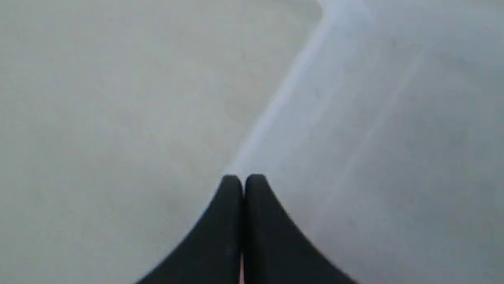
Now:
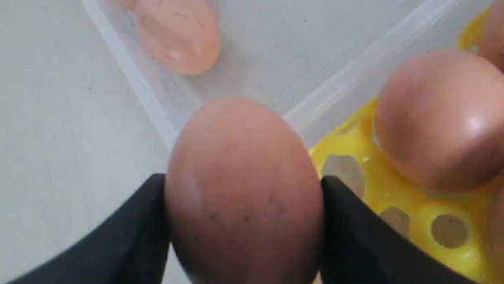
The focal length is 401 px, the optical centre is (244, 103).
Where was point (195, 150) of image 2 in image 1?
out of view
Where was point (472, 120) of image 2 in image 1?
out of view
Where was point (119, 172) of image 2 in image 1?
out of view
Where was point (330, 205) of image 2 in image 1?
on the gripper
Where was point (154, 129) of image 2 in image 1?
out of view
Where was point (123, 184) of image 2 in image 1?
out of view
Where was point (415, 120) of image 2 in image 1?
out of view
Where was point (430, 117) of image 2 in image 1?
out of view
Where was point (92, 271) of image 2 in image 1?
on the gripper
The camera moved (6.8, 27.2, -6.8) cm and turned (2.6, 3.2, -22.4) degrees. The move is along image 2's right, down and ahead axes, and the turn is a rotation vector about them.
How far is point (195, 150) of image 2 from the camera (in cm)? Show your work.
Match in image 1: out of view, so can't triangulate
Estimated depth: about 10.6 cm
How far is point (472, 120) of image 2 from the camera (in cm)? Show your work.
Match in image 1: out of view, so can't triangulate
Estimated depth: about 11.6 cm
